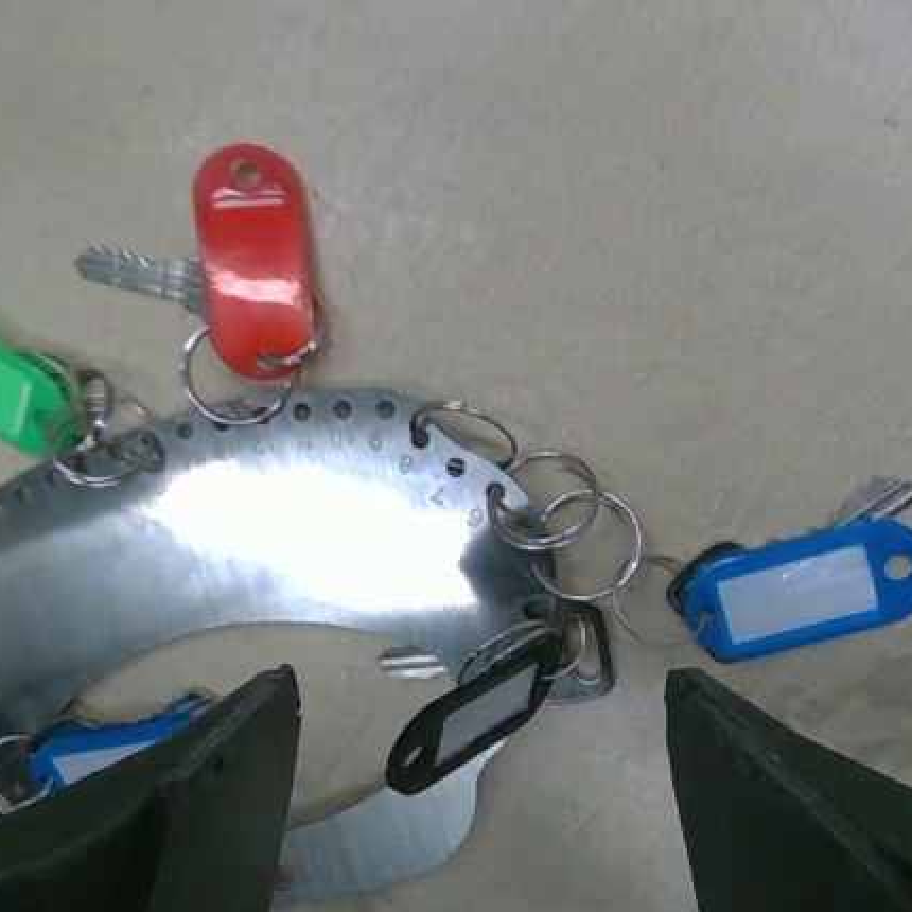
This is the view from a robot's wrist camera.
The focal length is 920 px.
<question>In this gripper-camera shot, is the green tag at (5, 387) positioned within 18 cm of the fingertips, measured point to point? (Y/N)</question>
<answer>Y</answer>
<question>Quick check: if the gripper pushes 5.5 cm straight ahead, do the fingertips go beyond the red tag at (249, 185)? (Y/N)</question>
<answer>N</answer>
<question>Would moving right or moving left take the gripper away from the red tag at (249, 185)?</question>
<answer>Right</answer>
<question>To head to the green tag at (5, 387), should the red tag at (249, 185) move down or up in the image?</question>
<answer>Down</answer>
